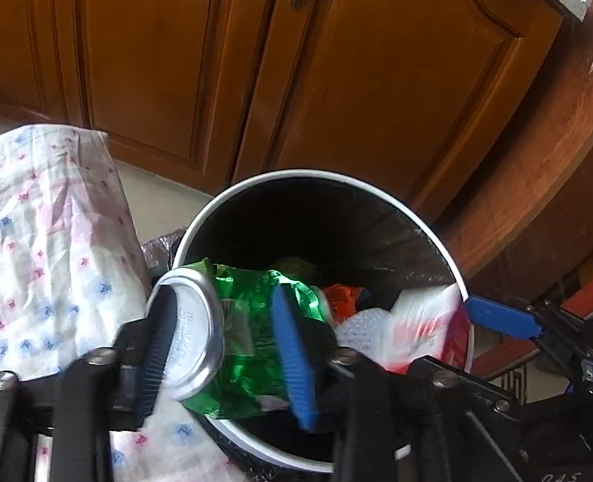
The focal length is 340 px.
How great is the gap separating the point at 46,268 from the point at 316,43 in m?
0.47

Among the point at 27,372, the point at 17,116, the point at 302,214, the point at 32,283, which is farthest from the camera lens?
the point at 17,116

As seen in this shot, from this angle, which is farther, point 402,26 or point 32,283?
point 402,26

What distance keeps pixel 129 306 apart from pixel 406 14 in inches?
19.37

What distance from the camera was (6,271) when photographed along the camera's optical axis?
14.3cm

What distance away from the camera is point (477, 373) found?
0.43 meters

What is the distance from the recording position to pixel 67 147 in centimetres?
21.5

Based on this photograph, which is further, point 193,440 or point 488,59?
point 488,59

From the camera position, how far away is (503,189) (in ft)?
1.84

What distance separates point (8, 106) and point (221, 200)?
91.1cm

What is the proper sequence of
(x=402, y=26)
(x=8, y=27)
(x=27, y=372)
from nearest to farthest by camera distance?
1. (x=27, y=372)
2. (x=402, y=26)
3. (x=8, y=27)

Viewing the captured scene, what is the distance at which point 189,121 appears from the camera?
605 mm

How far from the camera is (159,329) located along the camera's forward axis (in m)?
0.09

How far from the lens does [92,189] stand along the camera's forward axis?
207mm

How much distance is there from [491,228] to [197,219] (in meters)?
0.58

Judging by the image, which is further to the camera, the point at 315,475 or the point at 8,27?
the point at 8,27

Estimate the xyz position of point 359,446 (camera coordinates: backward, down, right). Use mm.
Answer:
(-56, 38, 14)

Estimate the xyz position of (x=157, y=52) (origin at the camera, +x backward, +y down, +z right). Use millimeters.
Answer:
(-495, -330, -231)

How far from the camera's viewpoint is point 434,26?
0.40 metres

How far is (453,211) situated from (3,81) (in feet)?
3.82

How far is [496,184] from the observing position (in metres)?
0.59

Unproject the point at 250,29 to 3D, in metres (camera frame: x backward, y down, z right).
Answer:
(-0.446, -0.321, -0.057)

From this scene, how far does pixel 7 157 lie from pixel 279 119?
461 millimetres
